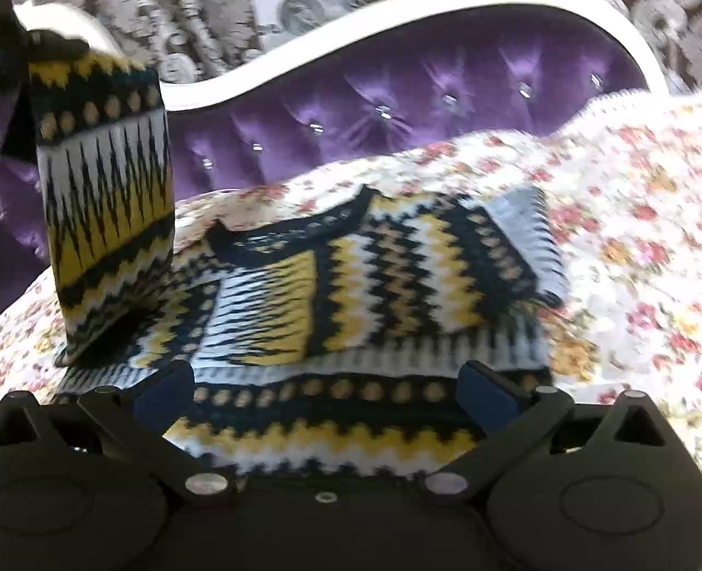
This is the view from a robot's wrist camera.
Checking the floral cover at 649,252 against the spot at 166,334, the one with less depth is the floral cover at 649,252.
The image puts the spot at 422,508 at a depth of 0.053 m.
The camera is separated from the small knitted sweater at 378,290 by 0.258 m.
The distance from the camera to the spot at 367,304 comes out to 0.252 m.
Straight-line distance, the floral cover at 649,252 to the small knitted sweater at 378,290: 0.191 m.
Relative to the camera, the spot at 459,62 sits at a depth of 0.409 m.
